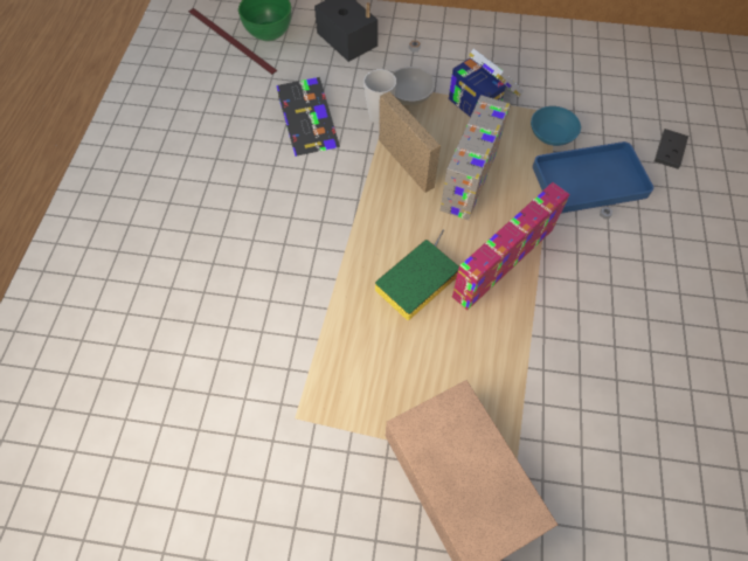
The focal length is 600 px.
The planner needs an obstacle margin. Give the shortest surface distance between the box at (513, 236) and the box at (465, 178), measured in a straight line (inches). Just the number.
2.8
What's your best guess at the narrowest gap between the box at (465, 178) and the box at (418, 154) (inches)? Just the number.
0.9
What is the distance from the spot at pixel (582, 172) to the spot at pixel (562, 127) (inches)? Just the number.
3.9
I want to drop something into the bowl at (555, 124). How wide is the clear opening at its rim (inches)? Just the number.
3.1
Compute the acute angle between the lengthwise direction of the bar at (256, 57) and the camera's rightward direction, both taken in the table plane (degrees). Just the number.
44
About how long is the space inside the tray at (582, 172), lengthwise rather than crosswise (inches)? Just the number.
6.3
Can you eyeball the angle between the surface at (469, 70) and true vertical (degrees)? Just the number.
89
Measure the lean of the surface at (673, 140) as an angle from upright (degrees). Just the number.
90
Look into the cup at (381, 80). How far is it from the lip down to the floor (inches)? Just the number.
3.0
